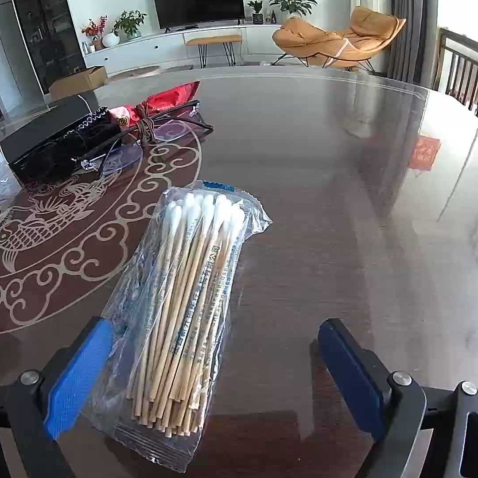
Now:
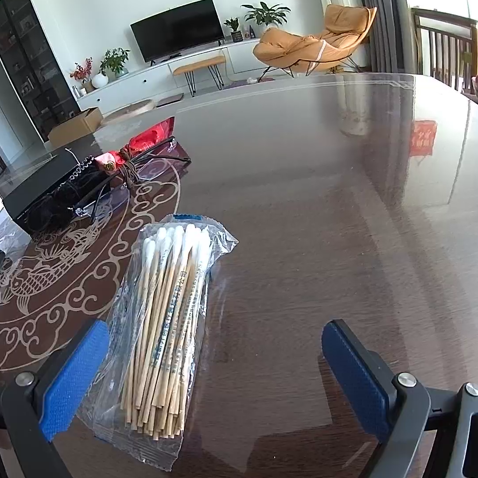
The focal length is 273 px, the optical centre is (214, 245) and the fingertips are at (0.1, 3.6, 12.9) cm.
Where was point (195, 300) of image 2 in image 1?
[228, 280]
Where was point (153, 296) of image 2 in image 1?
[176, 269]
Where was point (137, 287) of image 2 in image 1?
[158, 258]
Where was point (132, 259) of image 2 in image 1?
[150, 224]
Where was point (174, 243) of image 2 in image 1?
[205, 213]
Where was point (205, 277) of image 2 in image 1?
[237, 256]
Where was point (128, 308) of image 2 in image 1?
[144, 281]
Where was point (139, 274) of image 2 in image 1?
[162, 243]
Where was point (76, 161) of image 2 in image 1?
[88, 110]
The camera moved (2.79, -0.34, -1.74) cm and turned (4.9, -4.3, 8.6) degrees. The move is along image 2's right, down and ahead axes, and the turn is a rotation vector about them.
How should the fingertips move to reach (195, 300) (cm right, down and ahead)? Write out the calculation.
In image 1: (228, 280)
Lens distortion: small
Corrected for the turn = (228, 280) rotated by (-4.9, 4.3, -8.6) degrees = (256, 300)
Disparity in x = 256 − 195 = 61 px
Pixels from centre = 256 − 214 = 42 px
Depth = (focal length × move right − pixels from centre × move ahead) ÷ disparity = (273 × 2.79 − 42 × (-1.74)) ÷ 61 = (761.67 − (-73.08)) ÷ 61 = 834.75 ÷ 61 = 13.7 cm
Right of the camera = (x − centre x) × depth ÷ focal length = (195 − 214) × 13.7 ÷ 273 = -1.0 cm
Down from the camera = (y − centre y) × depth ÷ focal length = (300 − 245) × 13.7 ÷ 273 = 2.8 cm
Offset = (right, down, depth) − fingertips = (-1.0, 2.8, 13.7) − (0.1, 3.6, 12.9) = (-1.1, -0.8, 0.8) cm
Between the fingers? maybe
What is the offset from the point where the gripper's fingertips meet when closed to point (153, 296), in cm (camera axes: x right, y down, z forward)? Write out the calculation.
In image 1: (176, 269)
Lens distortion: small
Corrected for the turn = (176, 269) rotated by (-4.9, 4.3, -8.6) degrees = (202, 296)
Disparity in x = 202 − 153 = 49 px
Pixels from centre = 202 − 214 = -12 px
Depth = (focal length × move right − pixels from centre × move ahead) ÷ disparity = (273 × 2.79 − (-12) × (-1.74)) ÷ 49 = (761.67 − 20.88) ÷ 49 = 740.79 ÷ 49 = 15.1 cm
Right of the camera = (x − centre x) × depth ÷ focal length = (153 − 214) × 15.1 ÷ 273 = -3.4 cm
Down from the camera = (y − centre y) × depth ÷ focal length = (296 − 245) × 15.1 ÷ 273 = 2.8 cm
Offset = (right, down, depth) − fingertips = (-3.4, 2.8, 15.1) − (0.1, 3.6, 12.9) = (-3.5, -0.8, 2.2) cm
Between the fingers? no
